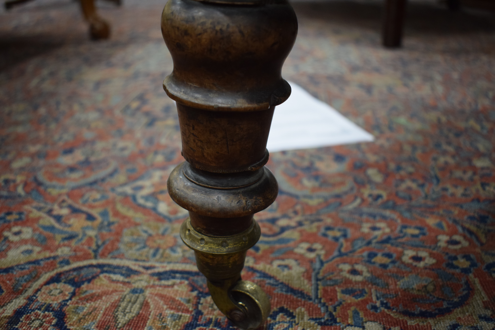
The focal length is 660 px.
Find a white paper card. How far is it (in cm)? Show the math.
Position in the image: (311, 124)
Opposite edges: (272, 120), (372, 136)
Span in the image = √((372 - 272)² + (136 - 120)²) = 101 px
Physical span ≈ 13.9 cm
Distance = focal length · physical span / span in the image = 660 · 13.9 / 101 = 90.8 cm
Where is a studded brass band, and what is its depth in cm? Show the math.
Position in the image: (219, 241)
Opposite edges: (182, 239), (257, 240)
Span in the image = √((257 - 182)² + (240 - 239)²) = 75 px
Physical span ≈ 5.3 cm
Distance = focal length · physical span / span in the image = 660 · 5.3 / 75 = 46.6 cm
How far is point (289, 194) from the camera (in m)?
0.720
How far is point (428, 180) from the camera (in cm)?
74.5
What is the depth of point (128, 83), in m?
1.067
